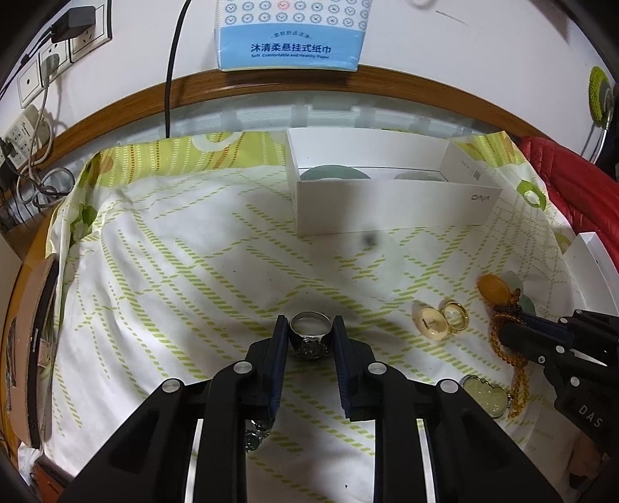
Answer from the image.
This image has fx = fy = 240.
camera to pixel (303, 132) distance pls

193 mm

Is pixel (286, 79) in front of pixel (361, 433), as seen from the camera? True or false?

False

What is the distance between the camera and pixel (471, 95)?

228 mm

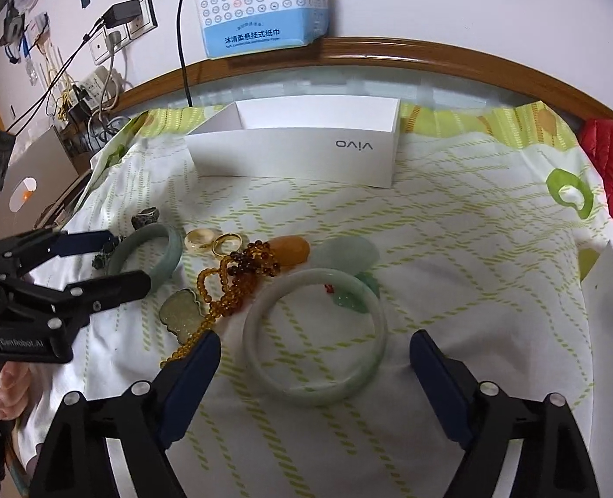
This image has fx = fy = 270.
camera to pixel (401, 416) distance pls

91 mm

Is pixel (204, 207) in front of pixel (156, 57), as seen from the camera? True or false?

True

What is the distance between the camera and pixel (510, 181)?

185 mm

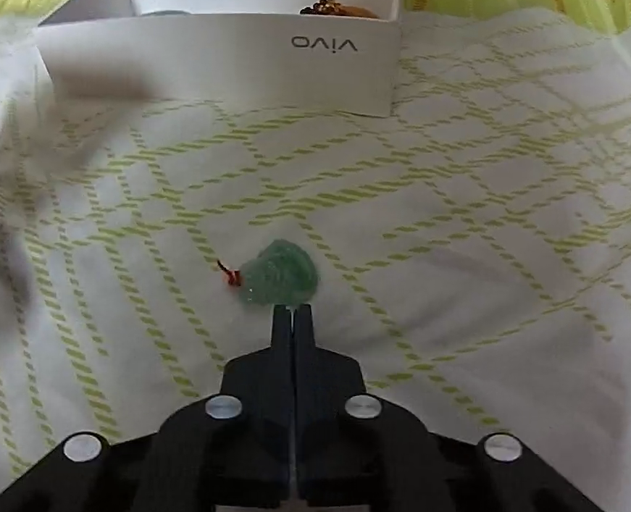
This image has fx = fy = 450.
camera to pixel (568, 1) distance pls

219 mm

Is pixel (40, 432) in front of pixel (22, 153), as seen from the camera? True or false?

True

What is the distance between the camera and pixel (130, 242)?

151 mm

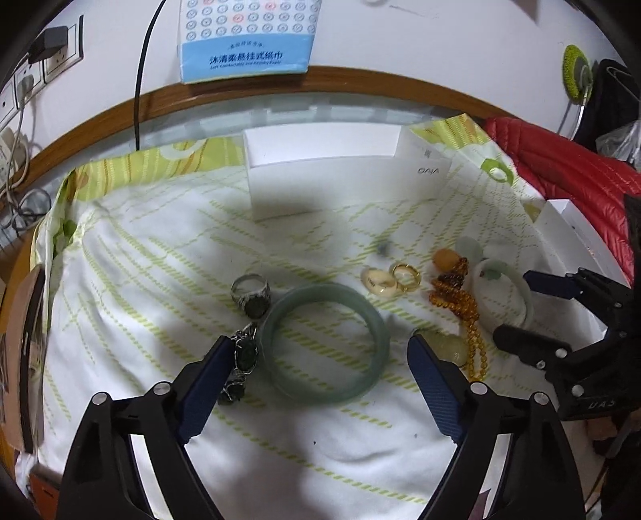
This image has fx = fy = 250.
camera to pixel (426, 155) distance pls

225 mm

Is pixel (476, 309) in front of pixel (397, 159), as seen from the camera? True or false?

True

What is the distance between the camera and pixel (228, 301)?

142 mm

